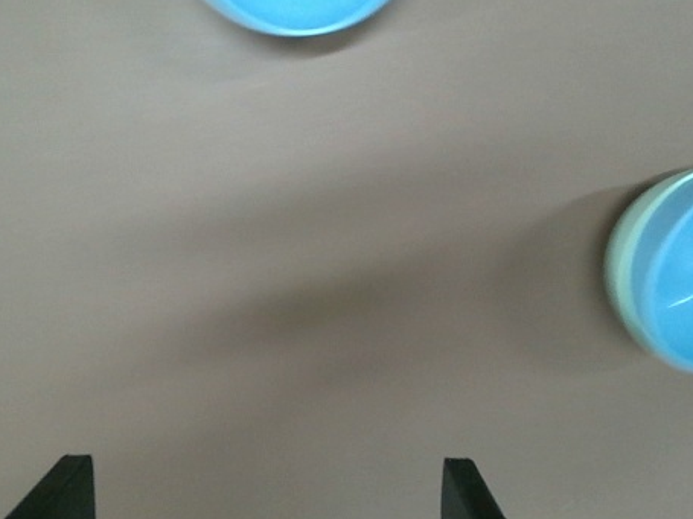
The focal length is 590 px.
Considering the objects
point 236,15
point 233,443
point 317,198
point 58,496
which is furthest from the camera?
point 233,443

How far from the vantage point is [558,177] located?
415mm

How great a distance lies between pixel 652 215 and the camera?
1.245 ft

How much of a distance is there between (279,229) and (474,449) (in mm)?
226

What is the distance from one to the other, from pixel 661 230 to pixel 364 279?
18.7 cm

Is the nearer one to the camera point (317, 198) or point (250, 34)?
point (250, 34)

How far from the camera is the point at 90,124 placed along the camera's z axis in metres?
0.368

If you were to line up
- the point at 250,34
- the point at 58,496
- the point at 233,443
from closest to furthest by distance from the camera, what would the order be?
the point at 58,496 < the point at 250,34 < the point at 233,443

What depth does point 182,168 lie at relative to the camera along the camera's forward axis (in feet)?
1.252

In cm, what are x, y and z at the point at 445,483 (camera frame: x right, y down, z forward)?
(2.4, 5.4, 14.5)

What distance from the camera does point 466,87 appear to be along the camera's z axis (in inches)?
15.43

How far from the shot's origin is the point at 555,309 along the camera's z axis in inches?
17.27

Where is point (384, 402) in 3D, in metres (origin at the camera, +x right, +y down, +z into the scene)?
(0.027, 0.105, 0.439)

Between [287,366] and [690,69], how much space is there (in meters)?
0.342

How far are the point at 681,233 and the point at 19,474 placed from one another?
503 millimetres

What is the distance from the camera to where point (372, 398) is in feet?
1.434

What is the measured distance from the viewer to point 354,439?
443mm

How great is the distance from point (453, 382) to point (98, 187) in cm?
28.5

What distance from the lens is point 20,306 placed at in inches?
15.32

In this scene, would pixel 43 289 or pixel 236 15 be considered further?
pixel 43 289

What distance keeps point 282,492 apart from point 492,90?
0.327 m

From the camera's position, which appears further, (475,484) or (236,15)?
(236,15)

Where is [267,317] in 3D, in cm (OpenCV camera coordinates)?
(-5.6, 4.0, 41.3)
